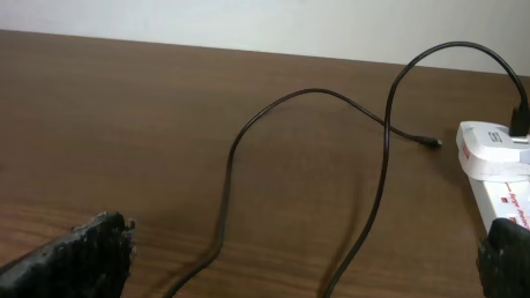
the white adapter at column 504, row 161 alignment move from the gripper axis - 17.0 centimeters right; 11.7 centimeters down
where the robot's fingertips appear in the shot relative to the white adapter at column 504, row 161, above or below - below
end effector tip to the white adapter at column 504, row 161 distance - 29.1 centimeters
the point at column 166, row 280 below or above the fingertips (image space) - below
